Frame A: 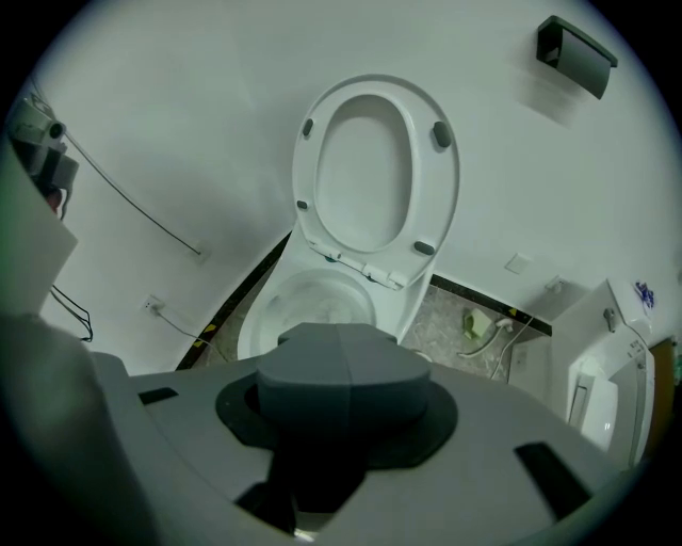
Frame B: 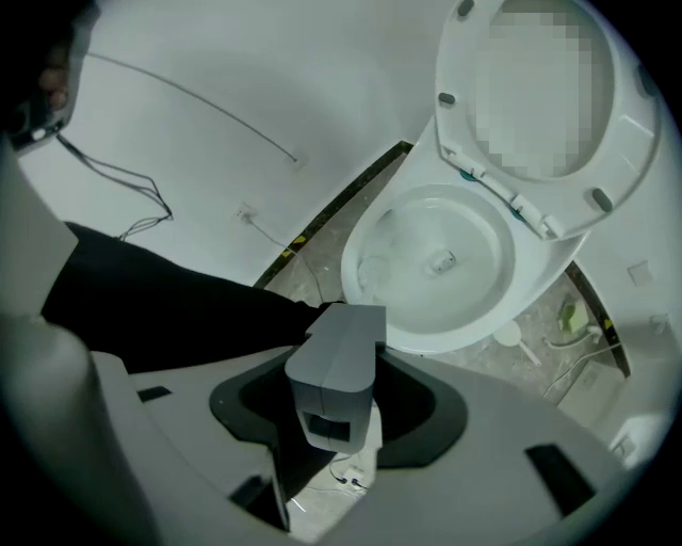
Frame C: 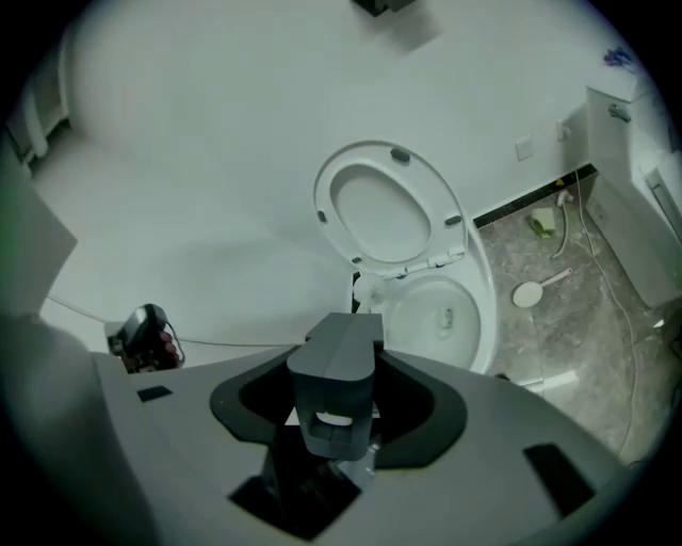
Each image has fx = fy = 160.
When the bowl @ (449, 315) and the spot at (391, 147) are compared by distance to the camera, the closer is the spot at (391, 147).
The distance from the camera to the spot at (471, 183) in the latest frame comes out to 0.545 m.
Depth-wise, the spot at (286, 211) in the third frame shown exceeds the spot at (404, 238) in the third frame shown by 0.331 m.
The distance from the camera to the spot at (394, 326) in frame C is 0.570 m.
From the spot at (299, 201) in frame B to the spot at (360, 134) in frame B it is 0.466 m.
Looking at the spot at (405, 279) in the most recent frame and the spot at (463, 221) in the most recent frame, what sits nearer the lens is the spot at (463, 221) in the most recent frame.
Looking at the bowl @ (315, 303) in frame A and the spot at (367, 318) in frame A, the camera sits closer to the spot at (367, 318) in frame A.
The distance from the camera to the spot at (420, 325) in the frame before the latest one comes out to 0.317 m.
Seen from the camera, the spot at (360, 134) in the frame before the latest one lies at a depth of 0.651 m.
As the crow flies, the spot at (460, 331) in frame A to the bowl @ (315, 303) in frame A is 0.745 m.
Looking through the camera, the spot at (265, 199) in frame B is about 0.653 m away.
